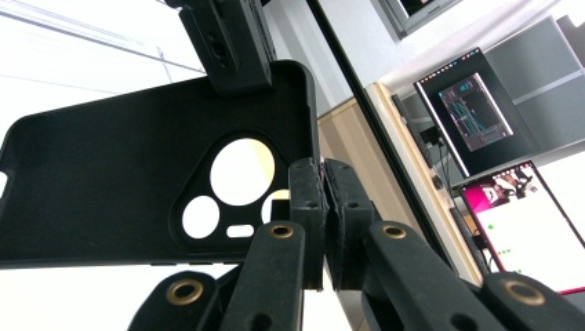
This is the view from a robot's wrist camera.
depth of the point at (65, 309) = 22 centimetres
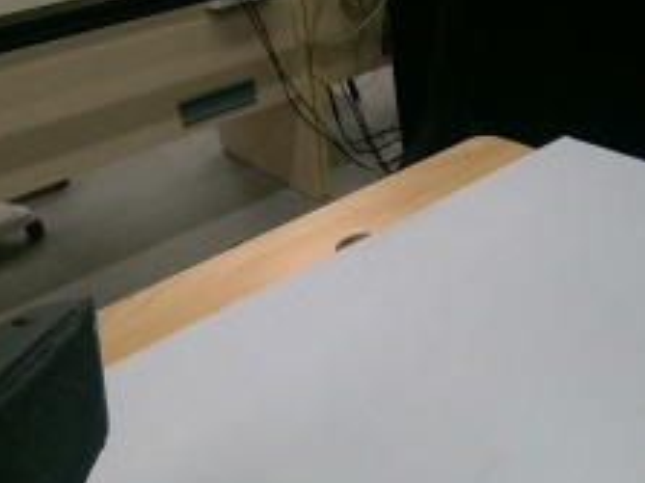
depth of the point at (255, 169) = 210 centimetres
